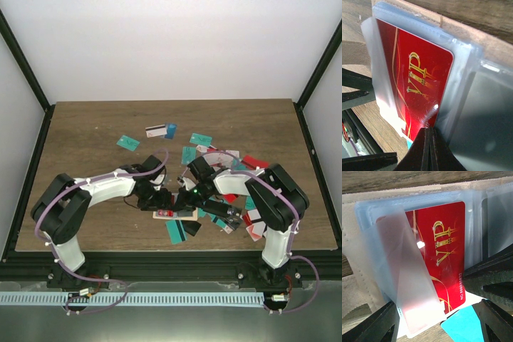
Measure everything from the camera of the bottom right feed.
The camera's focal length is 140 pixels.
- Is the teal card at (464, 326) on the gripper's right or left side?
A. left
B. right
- B
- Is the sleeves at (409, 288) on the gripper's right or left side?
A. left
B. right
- A
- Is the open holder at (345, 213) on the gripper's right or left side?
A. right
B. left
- B
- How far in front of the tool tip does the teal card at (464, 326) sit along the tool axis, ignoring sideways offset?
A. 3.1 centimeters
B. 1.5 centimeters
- A
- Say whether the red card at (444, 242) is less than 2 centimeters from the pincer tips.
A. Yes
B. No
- B
